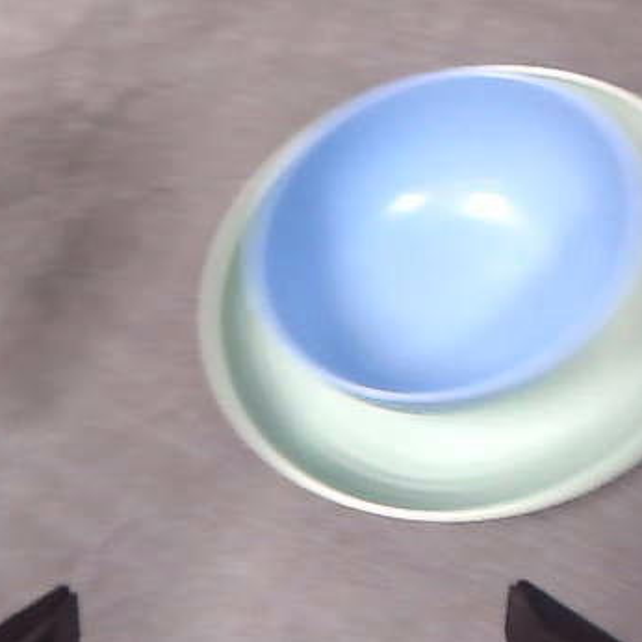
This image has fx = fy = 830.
To bring the tool in line with the green plate at pixel (518, 451), nudge it right.
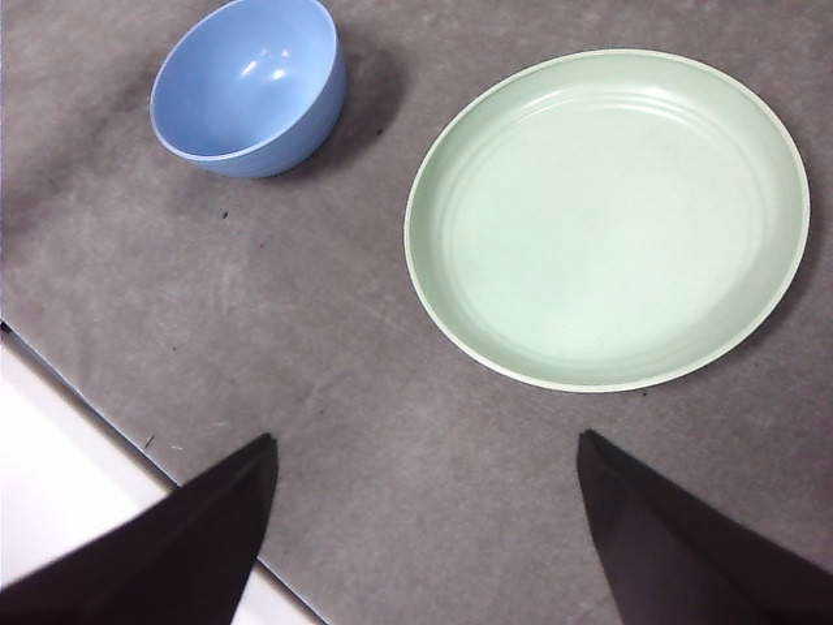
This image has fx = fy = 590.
To bring the tool in line with the blue bowl at pixel (247, 98), nudge it left.
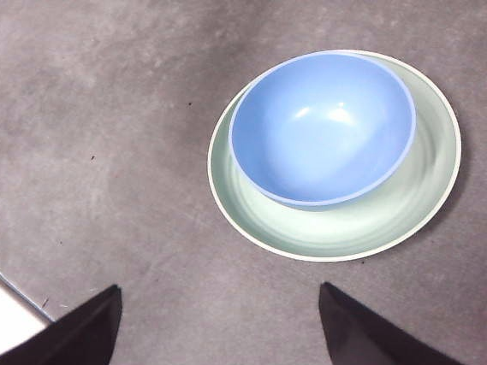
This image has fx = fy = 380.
To bring the tool in line with the blue bowl at pixel (322, 126), nudge it right.
